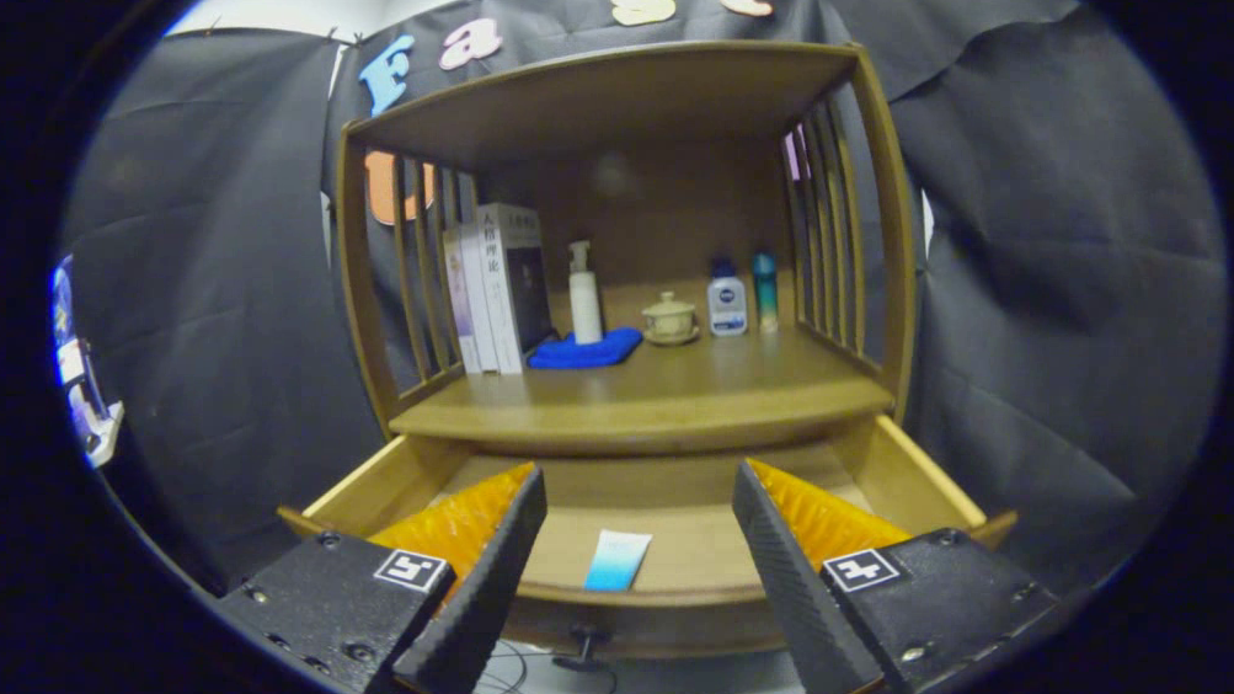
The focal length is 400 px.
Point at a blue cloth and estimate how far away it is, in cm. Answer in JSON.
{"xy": [562, 354], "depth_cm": 54.9}
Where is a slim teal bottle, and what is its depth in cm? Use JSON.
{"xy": [764, 268], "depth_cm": 60.6}
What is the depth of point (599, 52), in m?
0.272
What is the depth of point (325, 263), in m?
0.931
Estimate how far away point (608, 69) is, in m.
0.297
